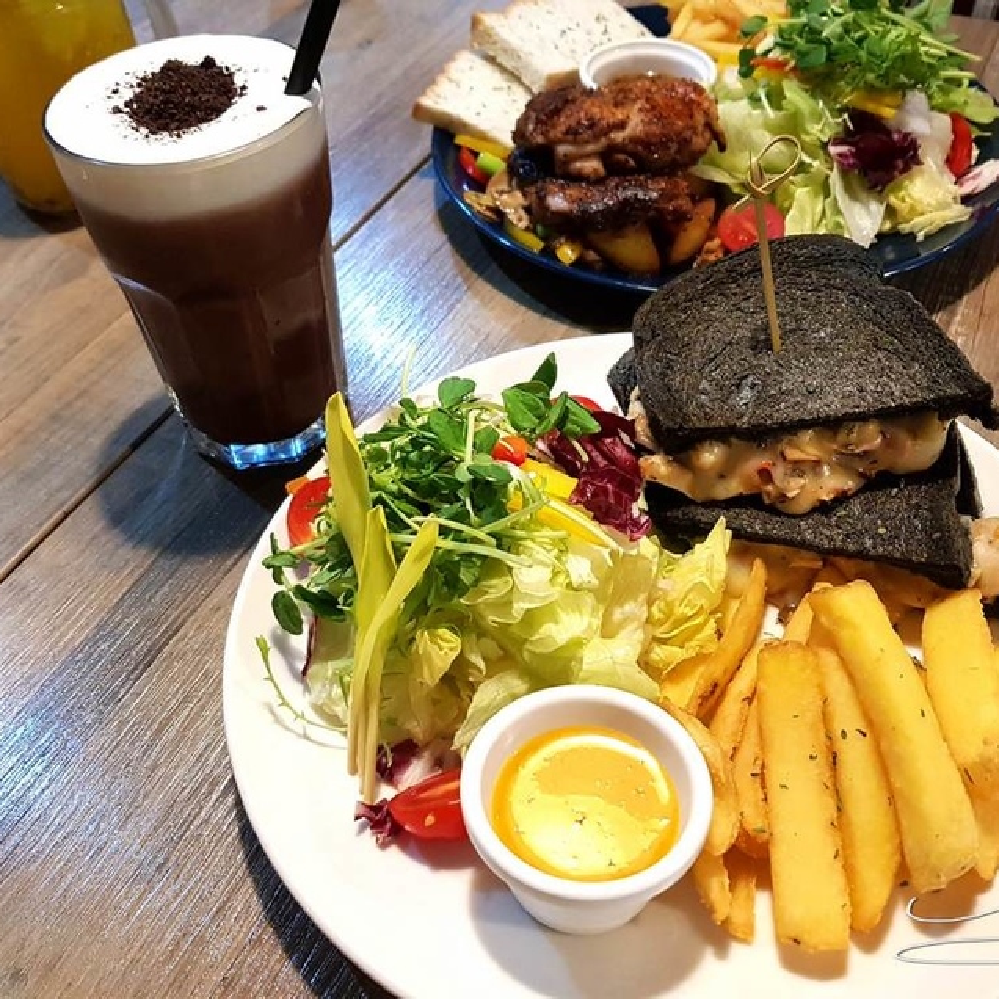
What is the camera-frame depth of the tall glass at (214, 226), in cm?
36.8
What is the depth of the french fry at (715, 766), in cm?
26.7
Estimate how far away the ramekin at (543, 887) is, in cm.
25.8
